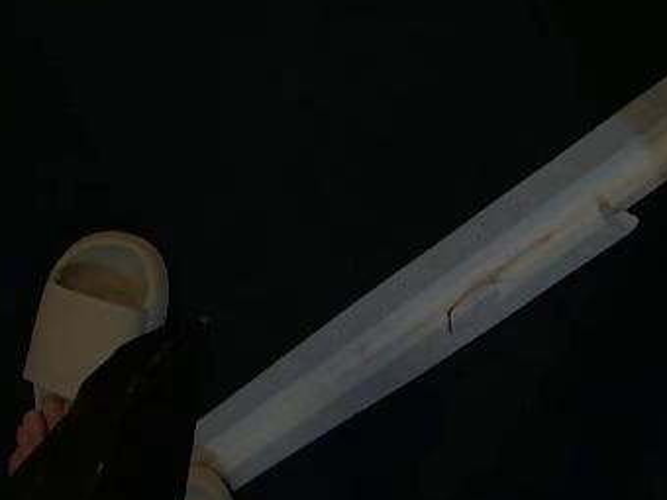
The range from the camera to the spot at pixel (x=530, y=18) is 52.9 centimetres.
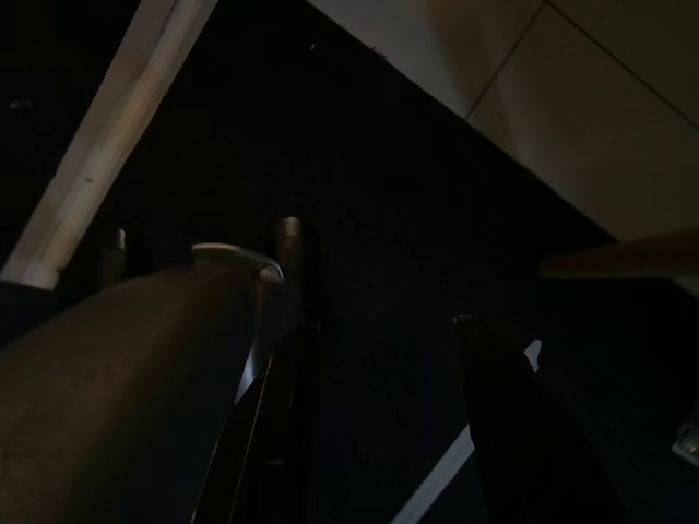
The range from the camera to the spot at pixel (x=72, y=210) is 59.5 centimetres.
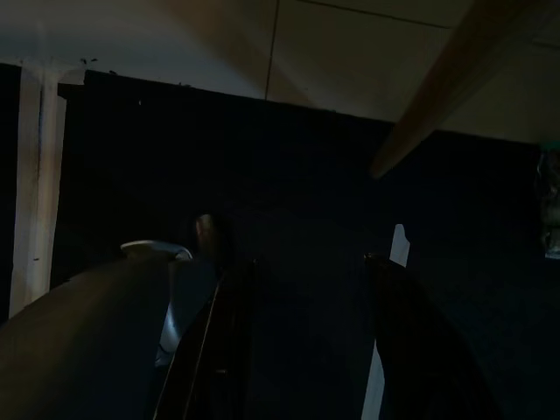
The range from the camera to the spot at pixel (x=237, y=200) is 62.7 centimetres.
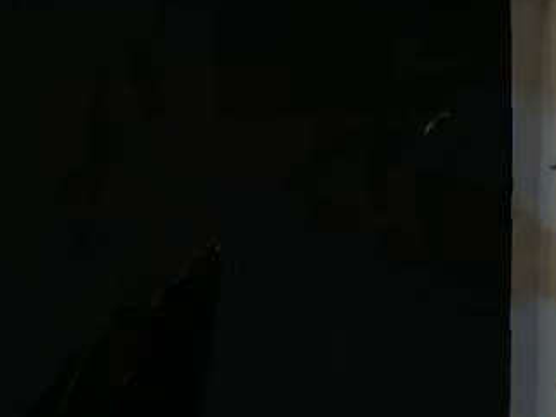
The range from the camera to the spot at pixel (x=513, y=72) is 38.2 centimetres.
